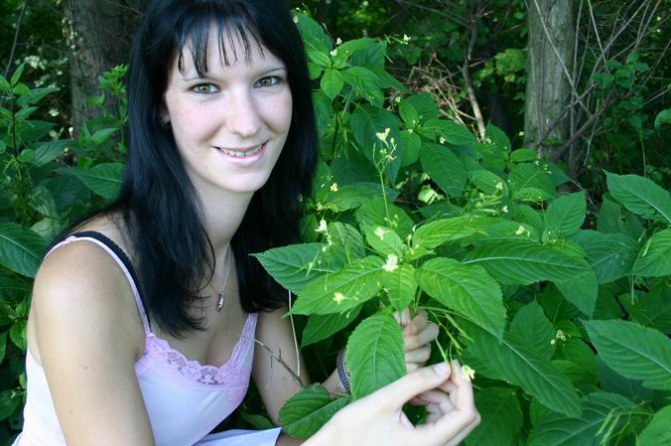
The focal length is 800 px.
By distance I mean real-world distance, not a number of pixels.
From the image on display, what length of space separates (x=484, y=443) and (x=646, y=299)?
2.11 ft

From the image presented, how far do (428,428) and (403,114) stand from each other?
1.30 m

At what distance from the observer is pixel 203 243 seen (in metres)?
2.09

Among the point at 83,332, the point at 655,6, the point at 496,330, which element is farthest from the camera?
the point at 655,6

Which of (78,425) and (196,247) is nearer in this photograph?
(78,425)

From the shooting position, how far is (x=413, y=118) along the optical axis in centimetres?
255

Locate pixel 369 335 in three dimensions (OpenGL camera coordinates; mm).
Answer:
(60, -197, -1411)

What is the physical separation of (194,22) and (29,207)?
95 cm

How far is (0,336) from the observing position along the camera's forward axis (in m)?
2.21

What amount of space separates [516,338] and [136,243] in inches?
36.9

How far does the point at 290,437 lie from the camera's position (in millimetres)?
2252

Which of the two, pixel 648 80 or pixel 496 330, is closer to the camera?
pixel 496 330

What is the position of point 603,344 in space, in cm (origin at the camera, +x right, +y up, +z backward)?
(50, -22, -149)

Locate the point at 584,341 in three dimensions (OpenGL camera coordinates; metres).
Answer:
(0.67, -0.32, -2.15)

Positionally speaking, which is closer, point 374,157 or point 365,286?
point 365,286

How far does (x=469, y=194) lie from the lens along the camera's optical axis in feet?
7.97

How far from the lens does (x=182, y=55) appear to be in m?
1.87

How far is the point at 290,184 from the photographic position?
2.33m

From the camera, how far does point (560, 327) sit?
6.55 feet

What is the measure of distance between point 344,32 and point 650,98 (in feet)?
10.3

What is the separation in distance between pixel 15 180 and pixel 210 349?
0.82 m

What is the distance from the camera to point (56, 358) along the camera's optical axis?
1.70 meters

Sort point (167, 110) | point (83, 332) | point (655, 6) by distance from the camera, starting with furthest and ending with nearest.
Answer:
point (655, 6) → point (167, 110) → point (83, 332)
